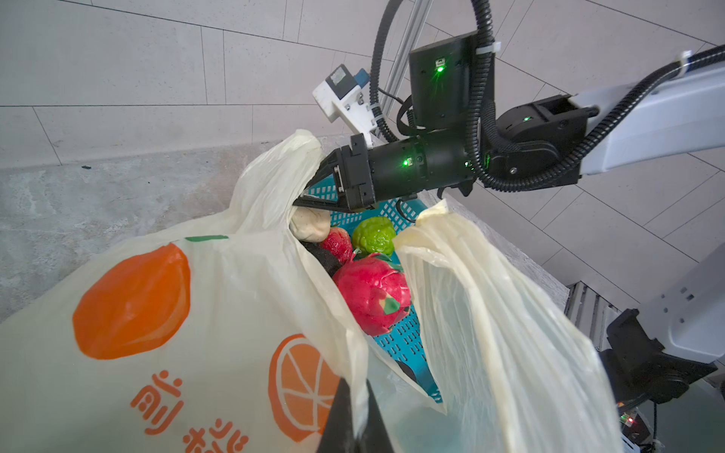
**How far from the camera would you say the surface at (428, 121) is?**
about 23.4 centimetres

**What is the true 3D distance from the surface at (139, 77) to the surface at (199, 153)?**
about 13.0 centimetres

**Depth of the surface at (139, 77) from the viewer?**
about 41.0 centimetres

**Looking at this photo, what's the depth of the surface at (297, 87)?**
about 59.2 centimetres

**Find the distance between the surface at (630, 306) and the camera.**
about 57.3 centimetres

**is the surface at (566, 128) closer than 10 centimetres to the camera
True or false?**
false

